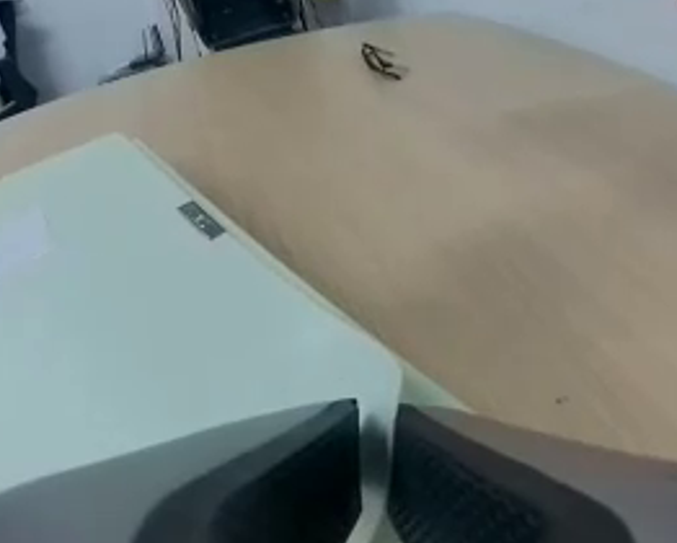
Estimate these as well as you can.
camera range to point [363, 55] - 0.540 metres.
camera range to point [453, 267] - 0.246 metres.
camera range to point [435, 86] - 0.455 metres.
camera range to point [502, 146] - 0.340 metres.
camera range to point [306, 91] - 0.479 metres.
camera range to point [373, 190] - 0.313 metres.
